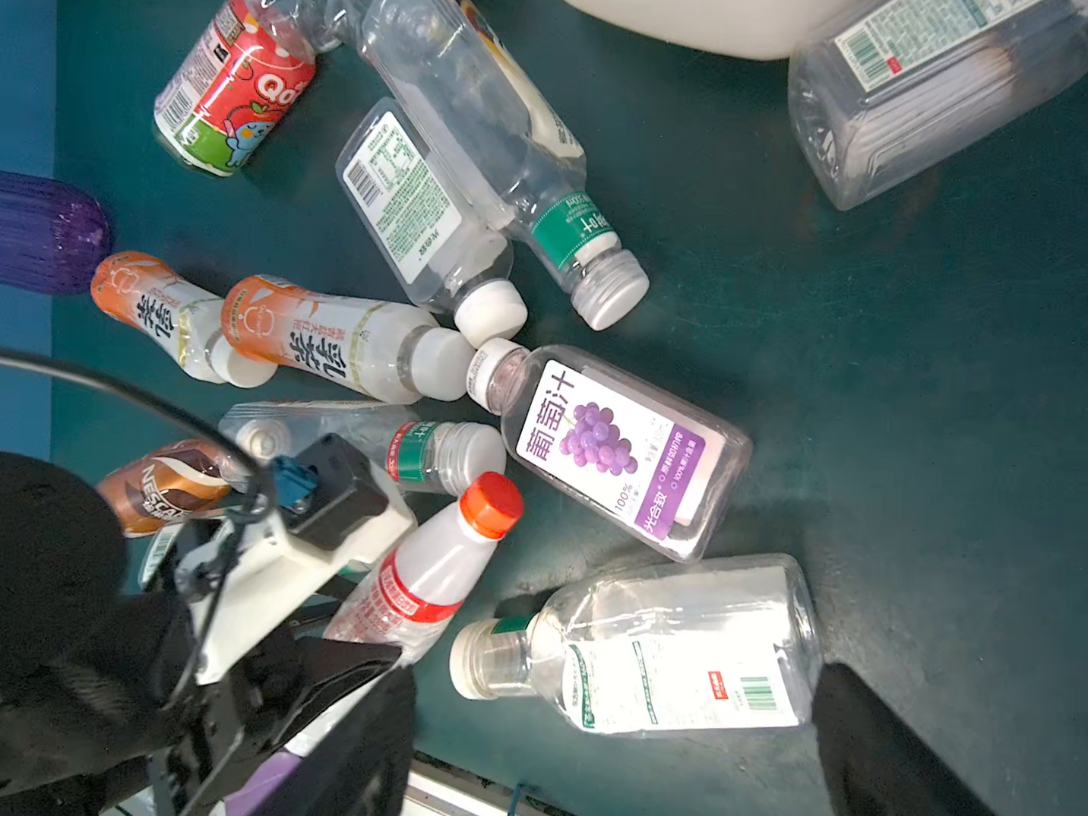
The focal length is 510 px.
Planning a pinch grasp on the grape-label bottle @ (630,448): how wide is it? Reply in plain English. I'd say 7 centimetres.
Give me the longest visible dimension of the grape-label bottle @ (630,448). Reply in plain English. 15 centimetres, roughly.
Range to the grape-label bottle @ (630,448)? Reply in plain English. Estimated at 25 centimetres.
